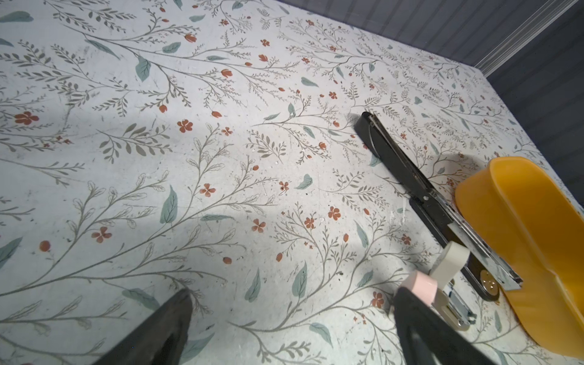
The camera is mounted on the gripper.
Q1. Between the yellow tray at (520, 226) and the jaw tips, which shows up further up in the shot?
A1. The yellow tray at (520, 226).

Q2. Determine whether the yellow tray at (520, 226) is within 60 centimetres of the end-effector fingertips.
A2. Yep.

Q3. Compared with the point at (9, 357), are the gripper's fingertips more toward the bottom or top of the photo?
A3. Top.

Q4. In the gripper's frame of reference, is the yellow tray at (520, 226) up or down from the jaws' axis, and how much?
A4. 6.8 centimetres down.

